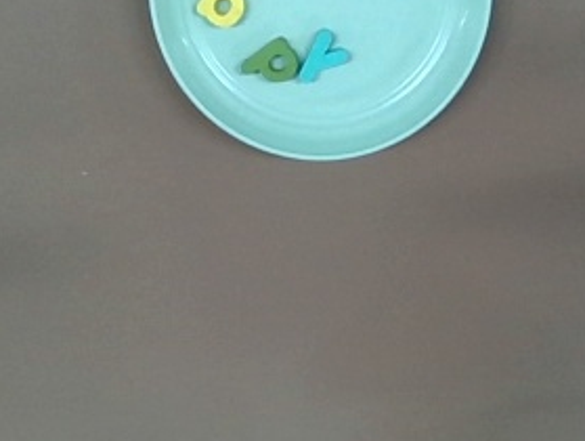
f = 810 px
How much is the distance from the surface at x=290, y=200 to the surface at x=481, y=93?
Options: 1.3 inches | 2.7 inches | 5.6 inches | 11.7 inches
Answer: 5.6 inches
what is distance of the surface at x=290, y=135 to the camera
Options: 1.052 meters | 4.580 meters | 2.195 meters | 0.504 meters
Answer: 0.504 meters
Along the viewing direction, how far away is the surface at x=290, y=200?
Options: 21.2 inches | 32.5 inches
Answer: 21.2 inches
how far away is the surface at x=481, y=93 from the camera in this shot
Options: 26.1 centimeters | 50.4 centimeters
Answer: 50.4 centimeters
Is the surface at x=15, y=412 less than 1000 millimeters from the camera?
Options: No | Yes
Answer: Yes
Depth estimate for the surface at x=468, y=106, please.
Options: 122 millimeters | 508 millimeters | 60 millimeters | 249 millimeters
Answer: 508 millimeters
